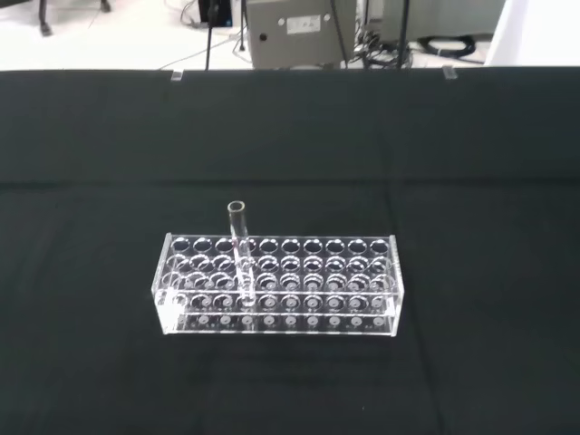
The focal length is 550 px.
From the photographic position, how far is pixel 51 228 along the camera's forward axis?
720 mm

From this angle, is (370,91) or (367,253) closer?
(367,253)

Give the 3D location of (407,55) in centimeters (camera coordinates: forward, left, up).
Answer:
(261.5, -54.0, 76.6)

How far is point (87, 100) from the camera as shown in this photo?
3.145 ft

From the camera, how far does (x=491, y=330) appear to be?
0.598 m

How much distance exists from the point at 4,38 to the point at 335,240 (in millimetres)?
2891

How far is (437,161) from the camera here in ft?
2.693

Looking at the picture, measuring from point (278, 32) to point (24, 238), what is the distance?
1540 mm

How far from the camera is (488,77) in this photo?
3.302ft

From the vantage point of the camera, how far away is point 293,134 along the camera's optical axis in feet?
2.882

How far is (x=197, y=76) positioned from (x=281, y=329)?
0.592 metres

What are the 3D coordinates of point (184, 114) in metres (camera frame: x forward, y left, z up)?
(0.924, 0.180, 0.173)

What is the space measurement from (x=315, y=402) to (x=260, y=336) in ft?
0.313

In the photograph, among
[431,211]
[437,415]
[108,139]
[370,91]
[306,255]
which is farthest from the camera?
[370,91]

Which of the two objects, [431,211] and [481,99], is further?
[481,99]

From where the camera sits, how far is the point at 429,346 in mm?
583

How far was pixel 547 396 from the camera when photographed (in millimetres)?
540
